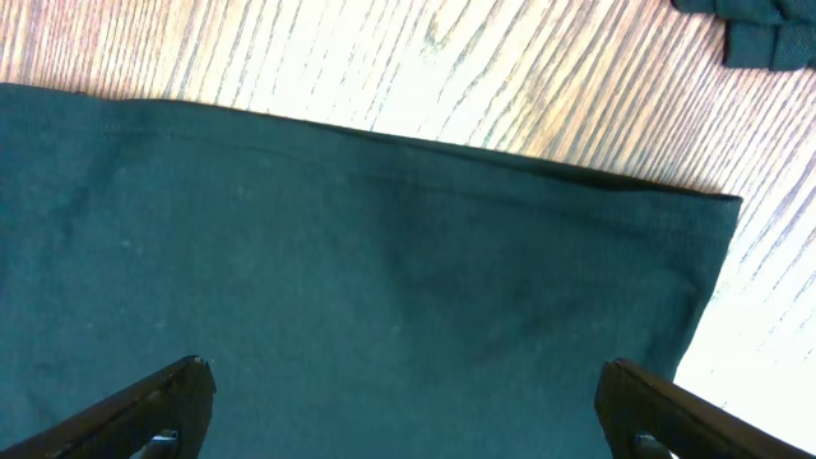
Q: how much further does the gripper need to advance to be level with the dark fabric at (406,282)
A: 10.5 centimetres
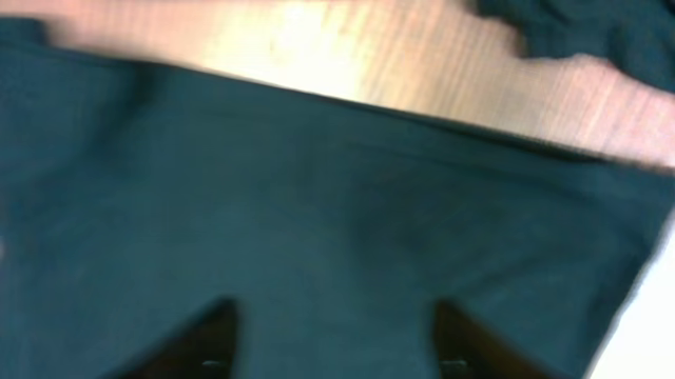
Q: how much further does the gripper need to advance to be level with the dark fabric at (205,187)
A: 10.5 centimetres
